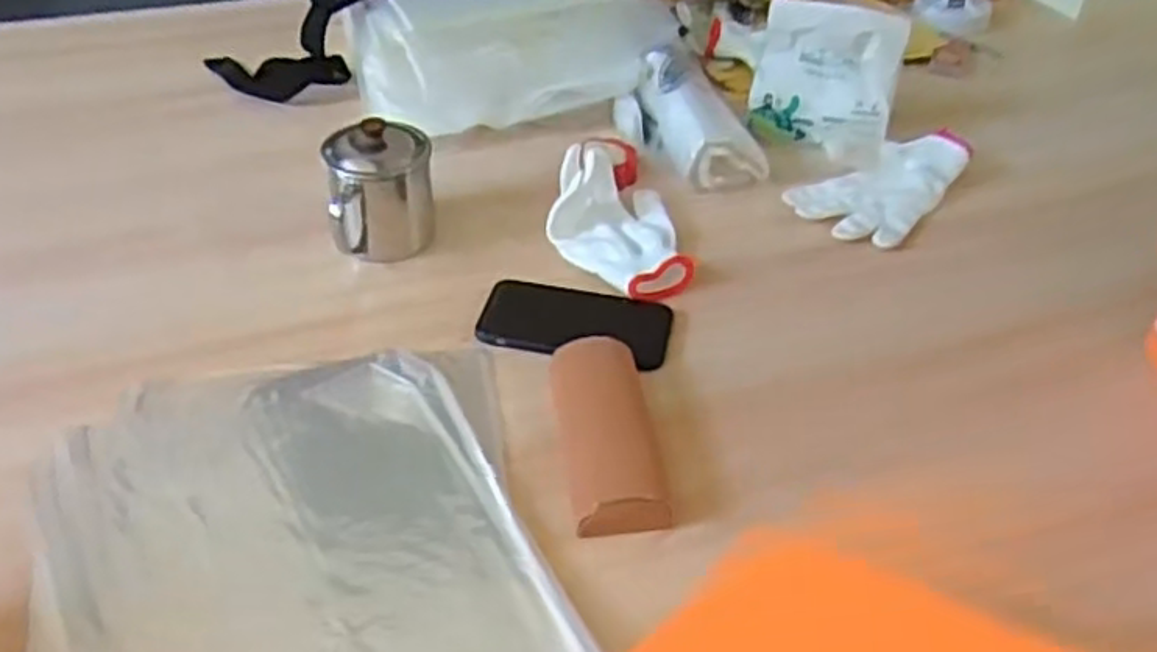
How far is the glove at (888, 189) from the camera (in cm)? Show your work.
Opposite edges: (803, 218), (965, 141)
Real span ≈ 19.2 cm
Apparent span = sqrt((965 - 803)^2 + (218 - 141)^2) = 179 px
Focal length ≈ 970 px
Depth = focal length * real span / apparent span = 970 * 19.2 / 179 = 104.0 cm
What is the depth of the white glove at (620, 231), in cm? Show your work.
Opposite edges: (575, 143), (657, 300)
Real span ≈ 17.3 cm
Apparent span = sqrt((657 - 575)^2 + (300 - 143)^2) = 177 px
Depth = focal length * real span / apparent span = 970 * 17.3 / 177 = 94.8 cm
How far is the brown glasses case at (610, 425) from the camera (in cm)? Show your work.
Opposite edges: (590, 337), (625, 533)
Real span ≈ 14.3 cm
Apparent span = sqrt((625 - 590)^2 + (533 - 337)^2) = 199 px
Depth = focal length * real span / apparent span = 970 * 14.3 / 199 = 69.7 cm
